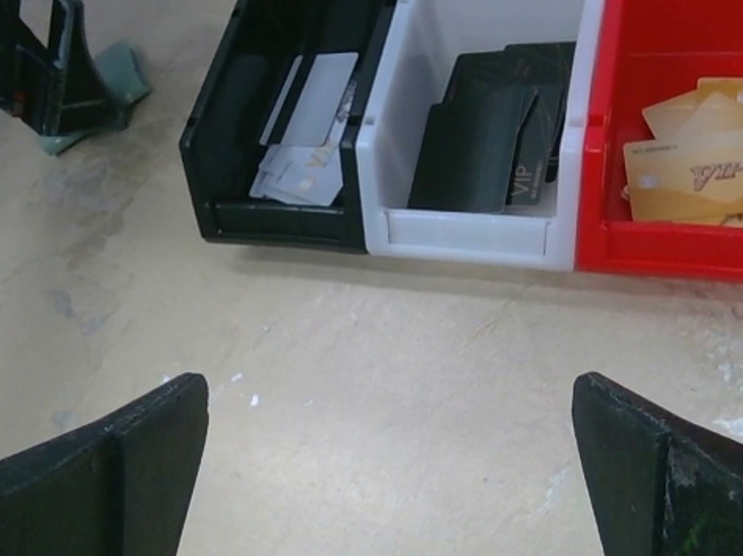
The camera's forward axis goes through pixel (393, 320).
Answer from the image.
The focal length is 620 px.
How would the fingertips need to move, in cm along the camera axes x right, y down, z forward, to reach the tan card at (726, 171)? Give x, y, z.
(18.8, -9.9, 19.3)
